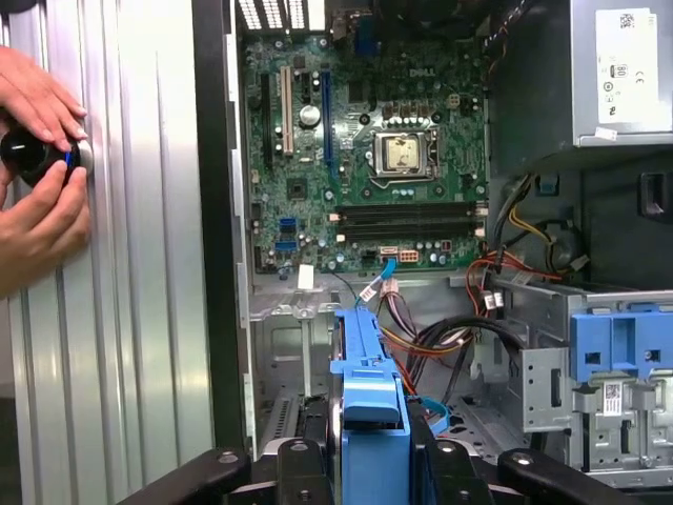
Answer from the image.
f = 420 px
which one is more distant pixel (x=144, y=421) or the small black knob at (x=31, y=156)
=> Pixel (x=144, y=421) is the more distant one.
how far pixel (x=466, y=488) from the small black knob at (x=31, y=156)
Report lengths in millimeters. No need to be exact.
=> Just about 465 mm.
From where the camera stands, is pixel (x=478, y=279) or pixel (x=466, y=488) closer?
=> It looks like pixel (x=466, y=488) is nearer.
